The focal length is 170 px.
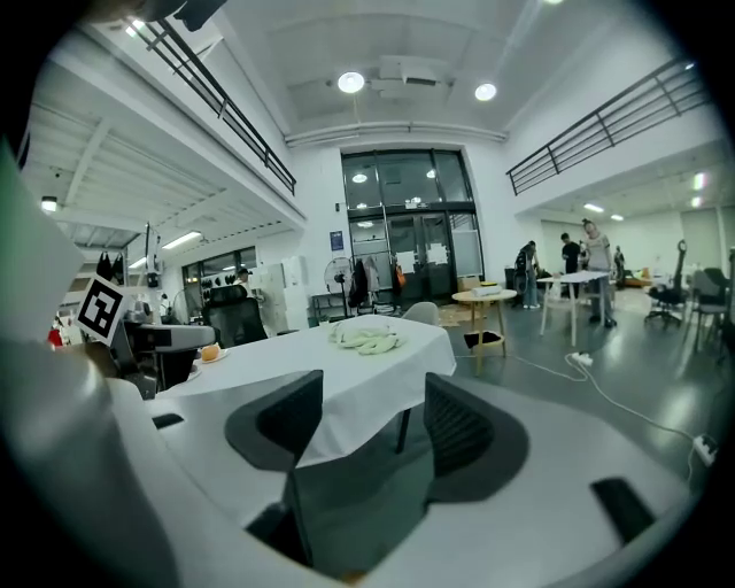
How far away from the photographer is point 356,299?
12.456 feet

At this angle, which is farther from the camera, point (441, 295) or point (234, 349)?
point (441, 295)

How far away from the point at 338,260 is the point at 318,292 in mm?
870

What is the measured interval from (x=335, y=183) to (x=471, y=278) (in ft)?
13.27

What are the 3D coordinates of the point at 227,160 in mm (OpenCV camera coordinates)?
(-1543, -1429, 1303)

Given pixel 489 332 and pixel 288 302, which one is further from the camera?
pixel 288 302

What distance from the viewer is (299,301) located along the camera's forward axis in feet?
11.49

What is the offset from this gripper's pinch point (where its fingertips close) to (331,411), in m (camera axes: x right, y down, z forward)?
(-0.086, 0.245, 0.265)

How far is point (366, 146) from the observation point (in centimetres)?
372.1

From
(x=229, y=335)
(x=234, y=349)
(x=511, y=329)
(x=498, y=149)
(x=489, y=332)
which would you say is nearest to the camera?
(x=234, y=349)

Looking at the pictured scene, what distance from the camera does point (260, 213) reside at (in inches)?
117.92

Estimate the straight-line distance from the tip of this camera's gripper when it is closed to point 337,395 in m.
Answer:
0.35

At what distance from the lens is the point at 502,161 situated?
139.28 inches

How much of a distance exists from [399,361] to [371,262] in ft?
11.16

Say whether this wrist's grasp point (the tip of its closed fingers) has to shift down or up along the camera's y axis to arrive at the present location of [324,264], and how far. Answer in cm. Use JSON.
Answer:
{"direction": "up", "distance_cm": 65.1}

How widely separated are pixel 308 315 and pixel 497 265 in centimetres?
468.2

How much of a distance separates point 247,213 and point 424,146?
4648 millimetres

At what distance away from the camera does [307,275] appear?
152.97 inches

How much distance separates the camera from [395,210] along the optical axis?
399.9 cm

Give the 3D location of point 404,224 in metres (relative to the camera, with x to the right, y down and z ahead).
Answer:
(0.878, -1.633, 4.074)

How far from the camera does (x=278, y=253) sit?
12.690 ft

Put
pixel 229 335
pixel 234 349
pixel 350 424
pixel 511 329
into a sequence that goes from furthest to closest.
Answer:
pixel 511 329, pixel 229 335, pixel 234 349, pixel 350 424

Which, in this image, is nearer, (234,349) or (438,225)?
(234,349)

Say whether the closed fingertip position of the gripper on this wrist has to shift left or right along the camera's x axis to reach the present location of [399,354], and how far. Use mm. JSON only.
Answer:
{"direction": "right", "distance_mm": 107}

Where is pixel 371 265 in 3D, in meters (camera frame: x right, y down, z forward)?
(0.052, -0.550, 3.800)

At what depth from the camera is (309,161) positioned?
3.70 metres

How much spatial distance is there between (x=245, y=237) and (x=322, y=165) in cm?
267.8
